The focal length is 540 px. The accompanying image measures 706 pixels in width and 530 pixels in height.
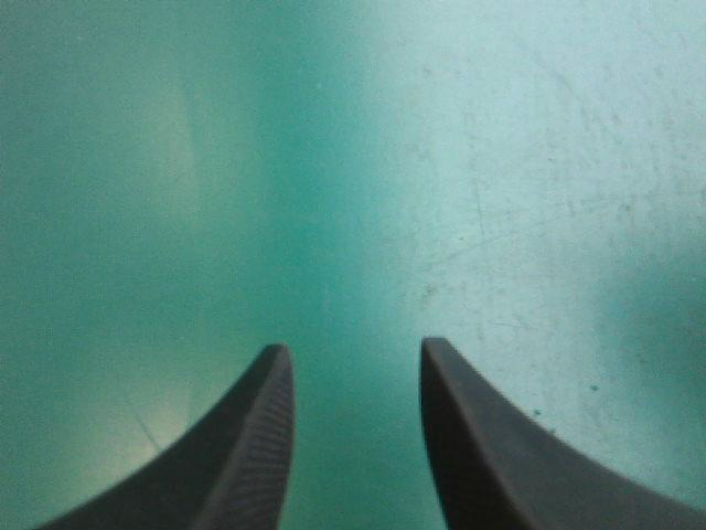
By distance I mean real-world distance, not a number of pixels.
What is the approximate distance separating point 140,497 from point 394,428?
21.6 centimetres

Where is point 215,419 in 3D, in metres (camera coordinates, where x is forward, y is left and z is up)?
(0.087, 0.021, -0.029)

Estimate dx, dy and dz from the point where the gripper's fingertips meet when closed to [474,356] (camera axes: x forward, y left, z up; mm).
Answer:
(153, -61, -28)

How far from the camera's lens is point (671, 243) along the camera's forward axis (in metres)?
0.28

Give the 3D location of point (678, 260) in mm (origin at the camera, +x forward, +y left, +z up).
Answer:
(274, -164, -11)

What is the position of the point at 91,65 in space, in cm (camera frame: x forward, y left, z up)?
(34.6, 16.2, 10.8)

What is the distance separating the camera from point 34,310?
305mm

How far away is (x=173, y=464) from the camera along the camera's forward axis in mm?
74

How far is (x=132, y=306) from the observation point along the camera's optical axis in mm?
298

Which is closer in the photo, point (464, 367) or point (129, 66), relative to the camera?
point (464, 367)

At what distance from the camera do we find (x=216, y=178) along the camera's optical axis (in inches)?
12.38

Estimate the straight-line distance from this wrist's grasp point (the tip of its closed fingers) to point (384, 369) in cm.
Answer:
16.0

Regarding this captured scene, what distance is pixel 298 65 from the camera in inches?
12.94

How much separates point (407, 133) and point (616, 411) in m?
0.18

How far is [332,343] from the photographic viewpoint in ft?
0.93

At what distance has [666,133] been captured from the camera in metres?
0.29

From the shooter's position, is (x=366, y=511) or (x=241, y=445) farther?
(x=366, y=511)

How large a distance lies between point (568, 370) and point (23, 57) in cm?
37.3

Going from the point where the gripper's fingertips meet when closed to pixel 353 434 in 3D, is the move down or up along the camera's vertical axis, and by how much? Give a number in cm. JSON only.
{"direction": "down", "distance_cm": 6.5}

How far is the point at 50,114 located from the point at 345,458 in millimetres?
269

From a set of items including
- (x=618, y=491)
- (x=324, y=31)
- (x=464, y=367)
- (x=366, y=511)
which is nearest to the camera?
(x=618, y=491)

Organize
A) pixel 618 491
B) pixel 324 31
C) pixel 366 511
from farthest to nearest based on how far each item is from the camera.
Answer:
pixel 324 31 > pixel 366 511 > pixel 618 491

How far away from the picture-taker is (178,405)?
0.28 meters

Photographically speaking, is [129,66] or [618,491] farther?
[129,66]

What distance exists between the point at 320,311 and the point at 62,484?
0.15 m

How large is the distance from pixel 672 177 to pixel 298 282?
202mm

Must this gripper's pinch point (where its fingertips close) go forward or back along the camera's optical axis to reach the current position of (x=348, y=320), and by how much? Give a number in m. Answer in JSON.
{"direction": "forward", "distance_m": 0.164}
